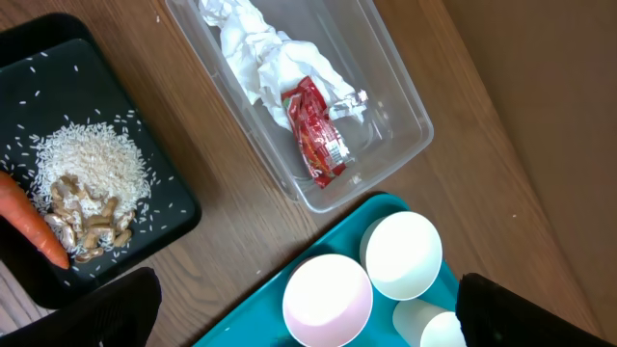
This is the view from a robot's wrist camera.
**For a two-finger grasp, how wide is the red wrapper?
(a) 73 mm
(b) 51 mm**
b

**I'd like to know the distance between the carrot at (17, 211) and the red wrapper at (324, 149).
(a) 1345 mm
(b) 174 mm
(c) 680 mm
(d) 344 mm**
d

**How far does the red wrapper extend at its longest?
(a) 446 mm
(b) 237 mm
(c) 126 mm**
c

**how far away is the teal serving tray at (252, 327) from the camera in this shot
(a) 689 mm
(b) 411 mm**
b

